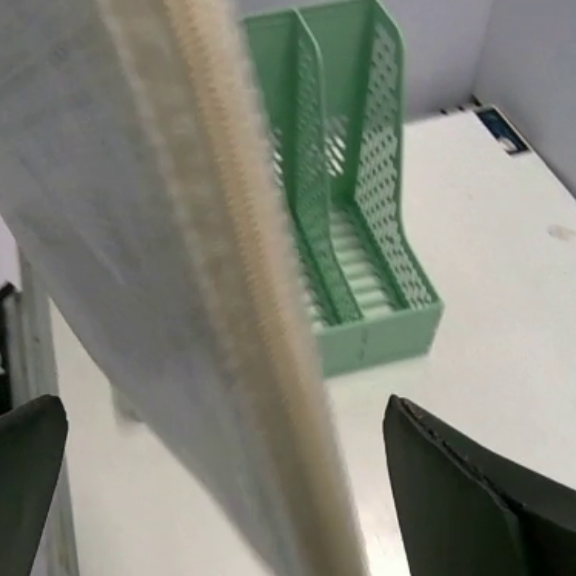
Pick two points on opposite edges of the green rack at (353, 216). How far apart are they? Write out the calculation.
Physical span ≈ 36.8 cm
Edges: (317, 4), (390, 361)
Span in pixels = √((390 - 317)² + (361 - 4)²) = 364 px
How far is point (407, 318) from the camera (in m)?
0.607
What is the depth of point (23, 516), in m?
0.123
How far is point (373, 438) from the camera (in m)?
0.620
